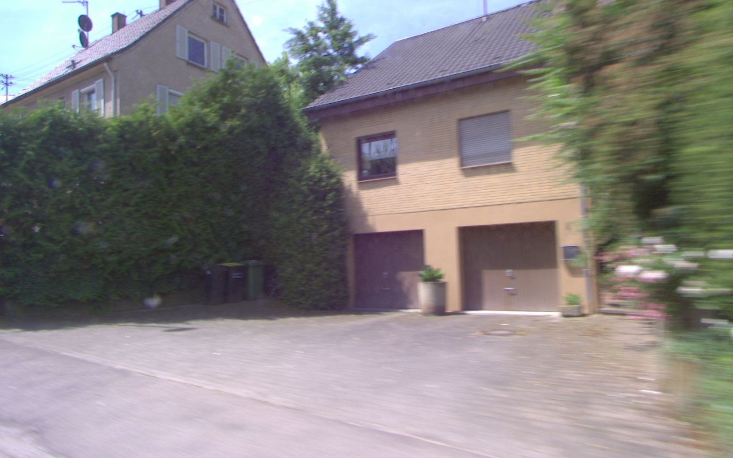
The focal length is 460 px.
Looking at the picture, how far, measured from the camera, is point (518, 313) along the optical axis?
436 inches

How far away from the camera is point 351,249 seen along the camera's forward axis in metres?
13.7

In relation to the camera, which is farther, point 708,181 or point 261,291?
point 261,291

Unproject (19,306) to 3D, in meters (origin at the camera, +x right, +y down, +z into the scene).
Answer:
(-6.84, 1.48, 9.32)

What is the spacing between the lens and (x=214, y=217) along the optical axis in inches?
489

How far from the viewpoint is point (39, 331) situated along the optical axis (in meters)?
7.41

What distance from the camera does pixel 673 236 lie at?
3.97 meters

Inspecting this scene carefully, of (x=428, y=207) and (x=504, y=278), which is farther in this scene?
(x=428, y=207)

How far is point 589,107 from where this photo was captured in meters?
4.13

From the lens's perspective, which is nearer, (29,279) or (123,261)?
(29,279)

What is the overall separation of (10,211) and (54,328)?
279 centimetres

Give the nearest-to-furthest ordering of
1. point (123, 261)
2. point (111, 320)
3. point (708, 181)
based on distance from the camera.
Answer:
point (708, 181), point (111, 320), point (123, 261)

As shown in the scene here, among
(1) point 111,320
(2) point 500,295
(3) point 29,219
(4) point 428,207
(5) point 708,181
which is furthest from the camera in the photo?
(4) point 428,207

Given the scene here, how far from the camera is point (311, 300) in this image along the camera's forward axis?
40.6 feet

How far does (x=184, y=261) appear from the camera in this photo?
11.9 metres

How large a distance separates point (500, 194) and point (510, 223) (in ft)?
2.39

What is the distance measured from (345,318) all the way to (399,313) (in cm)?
190

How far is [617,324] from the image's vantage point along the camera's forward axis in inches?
326

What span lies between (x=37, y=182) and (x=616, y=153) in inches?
401

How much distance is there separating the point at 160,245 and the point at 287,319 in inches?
146

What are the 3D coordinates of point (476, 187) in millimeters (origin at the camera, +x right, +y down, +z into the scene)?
(2831, -1022, 11629)

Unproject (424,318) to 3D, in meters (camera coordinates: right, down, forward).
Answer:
(1.37, 2.01, 10.62)

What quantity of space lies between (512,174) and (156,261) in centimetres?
897
